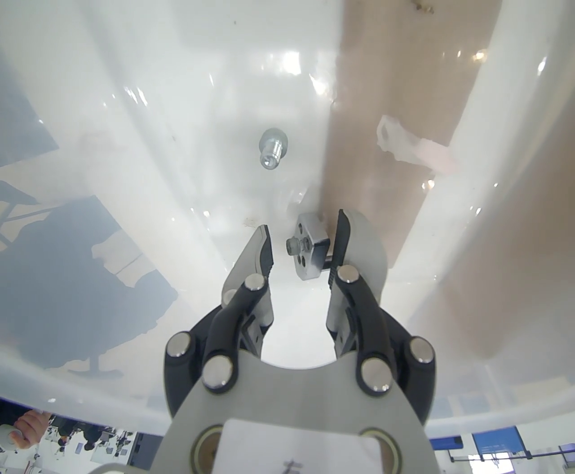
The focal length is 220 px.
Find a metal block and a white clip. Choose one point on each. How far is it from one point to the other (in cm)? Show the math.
Metal block: pixel (308, 249), depth ~ 11.4 cm
White clip: pixel (413, 150), depth ~ 10.3 cm
Gap across the image ~ 7.0 cm
Depth gap = 11.4 - 10.3 = 1.1 cm
Total distance = sqrt(gap across the image**2 + depth gap**2) = sqrt(7.0**2 + 1.1**2) = 7.1 cm
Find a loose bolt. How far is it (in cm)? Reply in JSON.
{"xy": [271, 152], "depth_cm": 8.7}
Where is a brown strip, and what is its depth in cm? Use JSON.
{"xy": [373, 90], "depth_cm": 8.6}
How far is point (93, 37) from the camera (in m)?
0.07
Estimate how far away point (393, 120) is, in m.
0.09
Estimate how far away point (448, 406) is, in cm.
11.9
